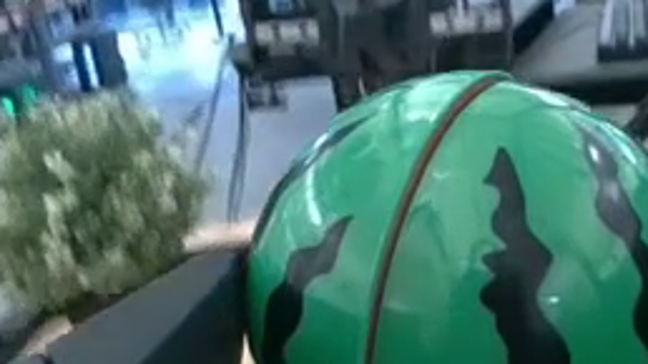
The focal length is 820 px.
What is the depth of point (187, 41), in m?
4.675
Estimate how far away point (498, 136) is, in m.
0.096
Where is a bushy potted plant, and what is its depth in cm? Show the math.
Location: (84, 202)
Edge pixels: (35, 310), (130, 97)
Apparent size = √((130 - 35)² + (310 - 97)²) = 233 px
Actual size ≈ 16.8 cm
Depth = focal length × actual size / apparent size = 820 × 16.8 / 233 = 59.1 cm
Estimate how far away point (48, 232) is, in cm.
53.7
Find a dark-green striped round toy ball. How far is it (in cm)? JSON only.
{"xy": [478, 267], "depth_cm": 8.8}
